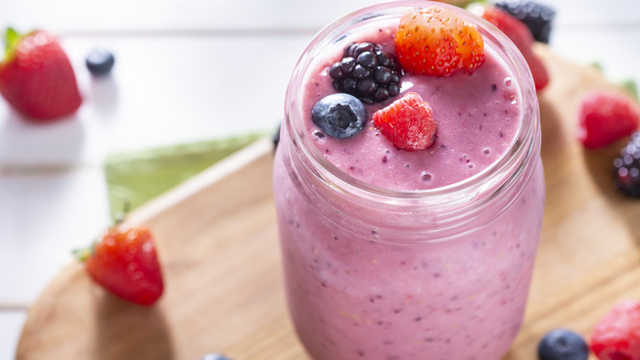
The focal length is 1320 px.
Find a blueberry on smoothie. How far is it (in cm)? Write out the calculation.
Pixel: (340, 115)
Edge pixels: (312, 112), (367, 117)
Span in the image = √((367 − 312)² + (117 − 112)²) = 55 px
Physical span ≈ 1.6 cm
Distance from the camera = focal length × physical span / span in the image = 1320 × 1.6 / 55 = 38.4 cm
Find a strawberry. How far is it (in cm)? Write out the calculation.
Pixel: (36, 76)
Edge pixels: (6, 31), (64, 115)
Span in the image = √((64 − 6)² + (115 − 31)²) = 102 px
Physical span ≈ 4.8 cm
Distance from the camera = focal length × physical span / span in the image = 1320 × 4.8 / 102 = 62.1 cm
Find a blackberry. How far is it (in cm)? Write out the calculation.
Pixel: (367, 72)
Edge pixels: (333, 65), (399, 81)
Span in the image = √((399 − 333)² + (81 − 65)²) = 68 px
Physical span ≈ 2.1 cm
Distance from the camera = focal length × physical span / span in the image = 1320 × 2.1 / 68 = 40.8 cm
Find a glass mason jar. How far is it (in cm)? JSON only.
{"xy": [408, 245], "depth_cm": 40.2}
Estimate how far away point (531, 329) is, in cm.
51.4
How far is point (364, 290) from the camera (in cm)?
42.1
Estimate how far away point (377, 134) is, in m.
0.400
